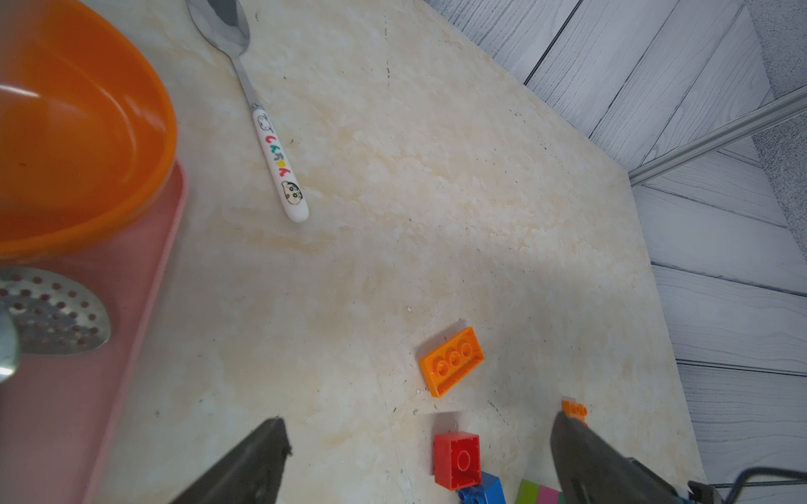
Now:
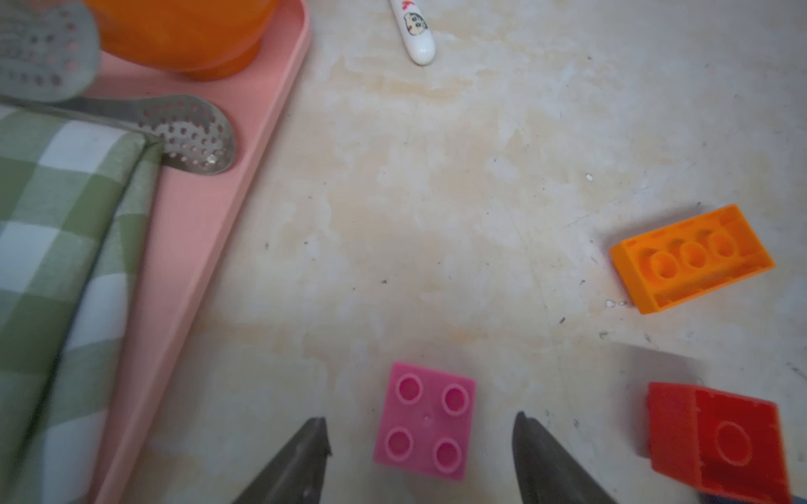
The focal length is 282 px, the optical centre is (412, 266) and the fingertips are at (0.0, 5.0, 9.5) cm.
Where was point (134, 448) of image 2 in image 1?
out of view
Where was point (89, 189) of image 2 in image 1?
out of view
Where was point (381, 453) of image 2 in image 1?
out of view
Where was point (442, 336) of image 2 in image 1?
[323, 445]
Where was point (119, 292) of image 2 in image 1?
out of view
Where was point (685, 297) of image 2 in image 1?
[450, 385]
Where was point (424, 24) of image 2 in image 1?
[300, 193]
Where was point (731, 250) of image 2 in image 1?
[469, 352]
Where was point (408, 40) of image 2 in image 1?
[286, 205]
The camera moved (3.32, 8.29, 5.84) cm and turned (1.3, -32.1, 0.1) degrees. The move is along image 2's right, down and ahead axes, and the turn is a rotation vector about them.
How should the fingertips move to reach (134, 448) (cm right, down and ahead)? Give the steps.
In image 1: out of view, so can't triangulate
Estimated depth: about 10.0 cm
Right of the camera: about -9.9 cm
Down from the camera: about 6.0 cm
Offset = (right, down, depth) - fingertips = (-9.9, 6.0, 10.0) - (0.0, 5.0, 9.5) = (-9.9, 1.0, 0.5) cm
Between the fingers? no
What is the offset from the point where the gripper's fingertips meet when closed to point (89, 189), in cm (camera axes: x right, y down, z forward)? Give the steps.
In image 1: out of view, so can't triangulate
Estimated depth: about 11.4 cm
Right of the camera = (x - centre x) * depth / focal length = (89 - 412) * 11.4 / 282 = -13.1 cm
Down from the camera = (y - centre y) * depth / focal length = (189 - 266) * 11.4 / 282 = -3.1 cm
Offset = (right, down, depth) - fingertips = (-13.1, -3.1, 11.4) - (0.0, 5.0, 9.5) = (-13.1, -8.1, 1.9) cm
Between the fingers? no
